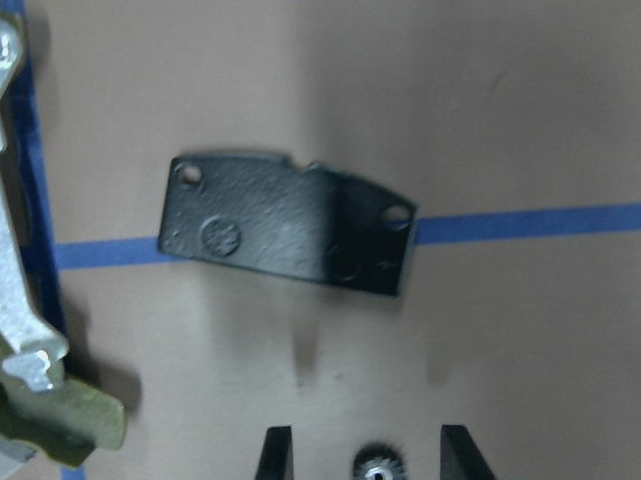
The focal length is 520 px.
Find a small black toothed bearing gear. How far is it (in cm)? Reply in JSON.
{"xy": [379, 466], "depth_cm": 20.6}
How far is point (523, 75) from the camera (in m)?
0.184
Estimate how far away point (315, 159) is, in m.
0.190
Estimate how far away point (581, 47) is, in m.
0.182
